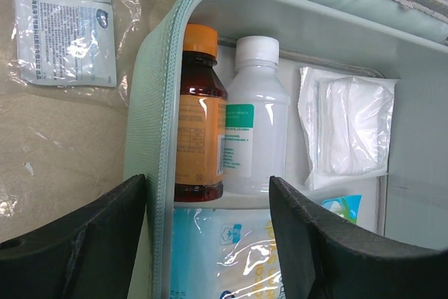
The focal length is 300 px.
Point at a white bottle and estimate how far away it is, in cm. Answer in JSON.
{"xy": [259, 101], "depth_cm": 18.2}
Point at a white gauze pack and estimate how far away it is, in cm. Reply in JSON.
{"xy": [345, 110], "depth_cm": 25.0}
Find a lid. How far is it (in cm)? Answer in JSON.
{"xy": [200, 37], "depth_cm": 17.0}
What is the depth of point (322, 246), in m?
0.075
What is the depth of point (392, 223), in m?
0.288
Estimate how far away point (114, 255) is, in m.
0.103
